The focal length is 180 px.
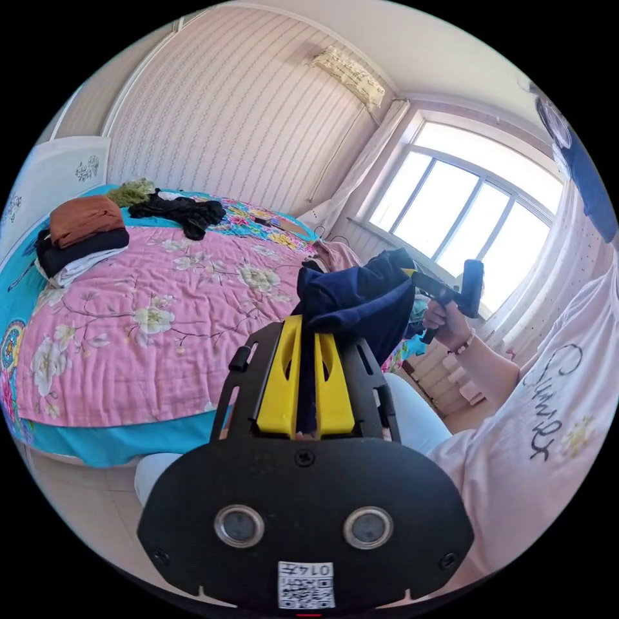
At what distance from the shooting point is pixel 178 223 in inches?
29.57

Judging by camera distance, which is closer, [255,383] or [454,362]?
[255,383]

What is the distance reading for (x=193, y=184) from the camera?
134.8 centimetres

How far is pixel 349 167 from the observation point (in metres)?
2.024

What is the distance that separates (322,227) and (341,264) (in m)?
1.693

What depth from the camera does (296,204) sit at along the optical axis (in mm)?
2160

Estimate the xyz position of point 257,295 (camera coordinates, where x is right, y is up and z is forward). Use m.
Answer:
(-0.191, 0.074, 0.624)

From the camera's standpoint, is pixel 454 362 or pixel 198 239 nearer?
pixel 198 239

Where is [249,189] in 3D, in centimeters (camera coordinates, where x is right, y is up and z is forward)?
(-71.6, 147.5, 173.0)

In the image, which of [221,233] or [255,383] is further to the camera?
[221,233]

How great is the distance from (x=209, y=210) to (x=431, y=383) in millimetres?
2422

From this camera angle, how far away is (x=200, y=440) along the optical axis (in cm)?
25.9

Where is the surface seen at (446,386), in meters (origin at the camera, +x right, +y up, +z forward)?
(1.360, -0.704, 1.447)

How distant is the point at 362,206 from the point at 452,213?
1.168 meters

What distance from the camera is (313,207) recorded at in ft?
7.487

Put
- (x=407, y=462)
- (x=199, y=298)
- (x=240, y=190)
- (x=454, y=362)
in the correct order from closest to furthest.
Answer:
(x=407, y=462) → (x=199, y=298) → (x=454, y=362) → (x=240, y=190)

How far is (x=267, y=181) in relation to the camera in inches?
69.46

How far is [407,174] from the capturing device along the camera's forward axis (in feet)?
5.728

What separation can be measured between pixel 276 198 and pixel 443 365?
2.680 metres

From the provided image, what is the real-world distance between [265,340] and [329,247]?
1.023 meters

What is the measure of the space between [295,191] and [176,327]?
7.655ft

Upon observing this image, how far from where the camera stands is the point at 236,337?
1.451 ft

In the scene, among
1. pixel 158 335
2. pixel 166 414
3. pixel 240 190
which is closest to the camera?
pixel 166 414
